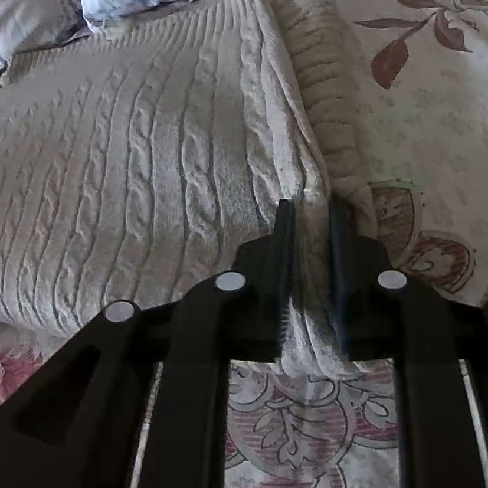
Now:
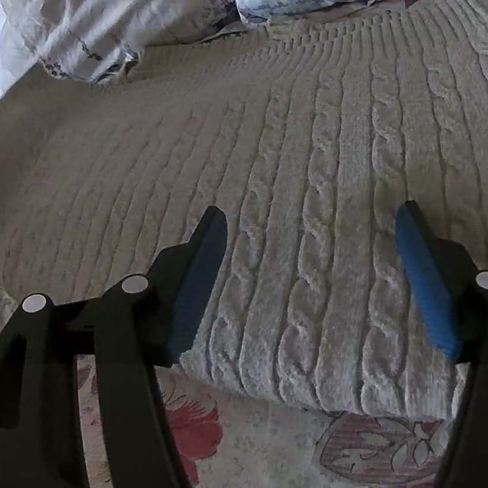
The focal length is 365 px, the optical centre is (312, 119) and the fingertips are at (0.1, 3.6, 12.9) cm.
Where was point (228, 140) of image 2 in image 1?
[47, 128]
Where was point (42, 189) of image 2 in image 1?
out of view
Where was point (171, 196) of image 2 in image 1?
[6, 177]
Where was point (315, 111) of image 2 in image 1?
[101, 97]
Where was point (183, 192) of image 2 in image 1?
[13, 172]
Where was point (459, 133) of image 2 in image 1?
[203, 108]
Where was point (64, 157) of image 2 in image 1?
out of view
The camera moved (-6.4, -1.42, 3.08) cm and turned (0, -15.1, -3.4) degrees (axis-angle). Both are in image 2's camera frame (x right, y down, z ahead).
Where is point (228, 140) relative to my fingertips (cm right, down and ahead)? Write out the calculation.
In image 1: (47, 128)
Lens distortion: too large to triangulate
Depth: about 18.1 cm
Right of the camera = (x - centre x) * depth / focal length = (228 - 312) * 18.1 / 365 = -4.2 cm
Down from the camera = (y - centre y) * depth / focal length = (140 - 119) * 18.1 / 365 = 1.0 cm
From the fingertips = (right, down, depth) - fingertips = (-4.2, 1.0, 18.1) - (0.1, 3.6, 12.9) = (-4.3, -2.6, 5.2) cm
Between the fingers? no
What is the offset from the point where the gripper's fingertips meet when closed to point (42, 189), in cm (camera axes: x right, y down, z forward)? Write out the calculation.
In image 1: out of view, so can't triangulate
Depth: about 20.3 cm
Right of the camera: about -19.1 cm
Down from the camera: about 4.9 cm
From the fingertips = (right, down, depth) - fingertips = (-19.1, 4.9, 20.3) - (0.1, 3.6, 12.9) = (-19.2, 1.3, 7.4) cm
Between the fingers? no
